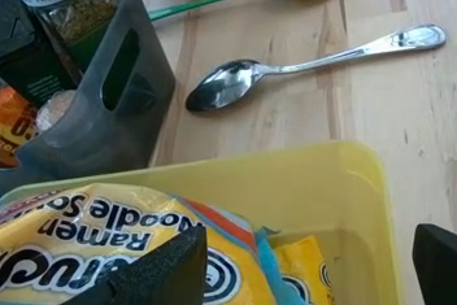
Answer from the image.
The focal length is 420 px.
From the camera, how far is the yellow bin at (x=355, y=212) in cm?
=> 20.6 cm
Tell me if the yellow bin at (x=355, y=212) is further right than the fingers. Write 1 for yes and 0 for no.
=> 1
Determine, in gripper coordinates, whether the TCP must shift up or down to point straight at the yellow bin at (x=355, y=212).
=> down
